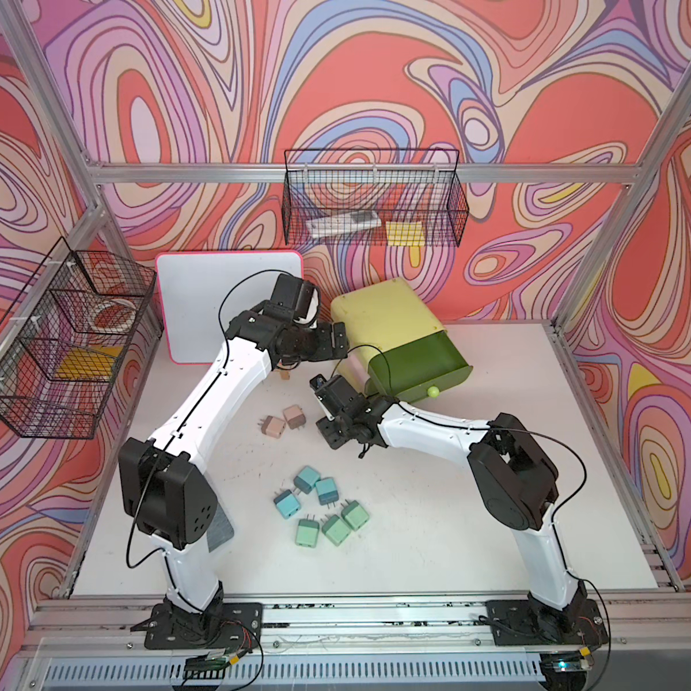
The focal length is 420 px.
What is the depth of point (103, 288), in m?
0.999
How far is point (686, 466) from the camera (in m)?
0.817
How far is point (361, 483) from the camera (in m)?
0.924
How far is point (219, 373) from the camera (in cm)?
53.5
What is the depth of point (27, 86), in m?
0.753
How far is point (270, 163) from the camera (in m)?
0.914
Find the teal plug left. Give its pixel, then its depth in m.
(285, 501), 0.876 m
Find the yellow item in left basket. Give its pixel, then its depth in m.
(76, 363), 0.727 m
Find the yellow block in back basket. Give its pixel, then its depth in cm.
(414, 230), 91.9 cm
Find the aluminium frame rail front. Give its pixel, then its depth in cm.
(99, 623), 76.5 cm
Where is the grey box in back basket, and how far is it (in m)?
(356, 220), 0.899 m
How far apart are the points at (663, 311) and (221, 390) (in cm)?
88.9
